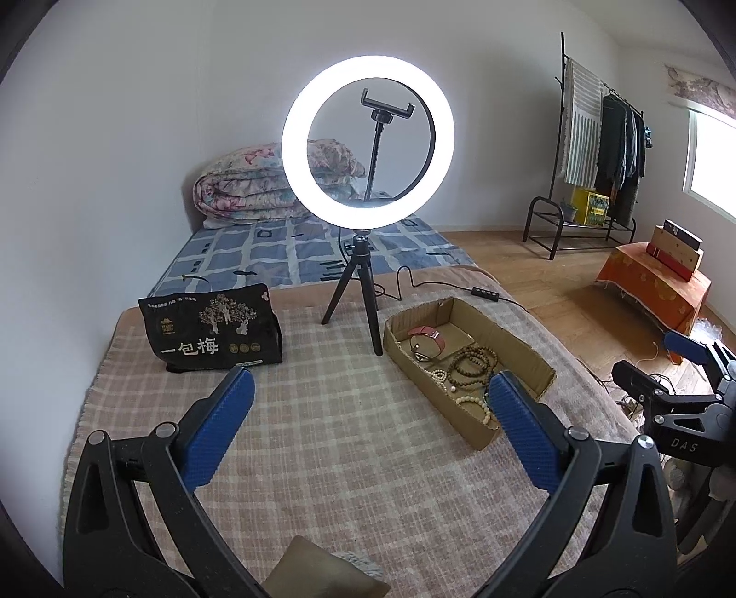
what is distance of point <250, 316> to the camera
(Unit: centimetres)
41.2cm

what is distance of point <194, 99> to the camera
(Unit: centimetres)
91.9cm

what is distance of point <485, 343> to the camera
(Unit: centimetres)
48.1cm

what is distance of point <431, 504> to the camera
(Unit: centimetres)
26.0cm

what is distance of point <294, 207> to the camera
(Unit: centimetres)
115.7cm

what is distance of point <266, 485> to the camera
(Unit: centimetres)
27.2cm

